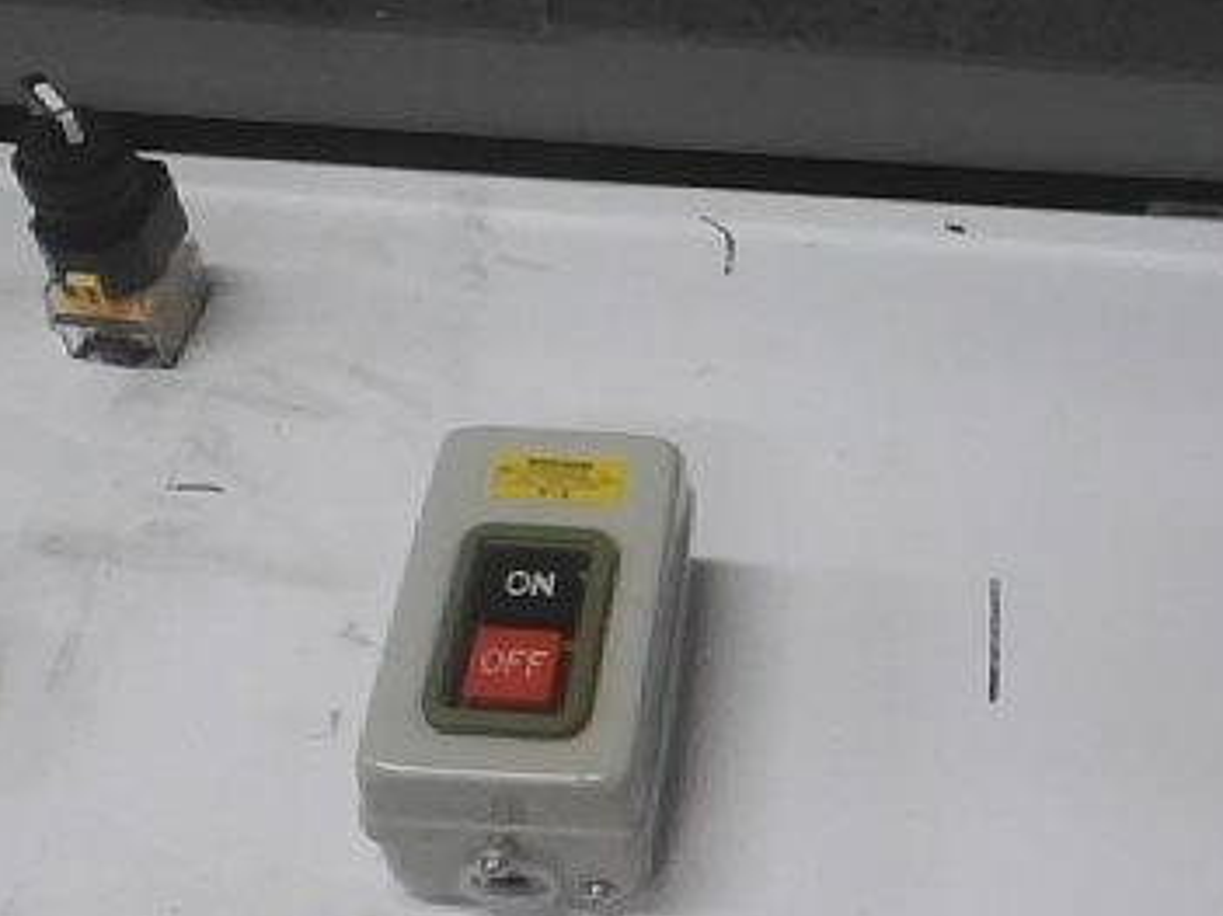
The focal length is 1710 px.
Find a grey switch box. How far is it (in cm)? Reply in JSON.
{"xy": [517, 740], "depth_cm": 33.6}
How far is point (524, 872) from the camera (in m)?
0.351
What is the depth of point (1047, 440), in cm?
46.3
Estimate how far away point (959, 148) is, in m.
0.521
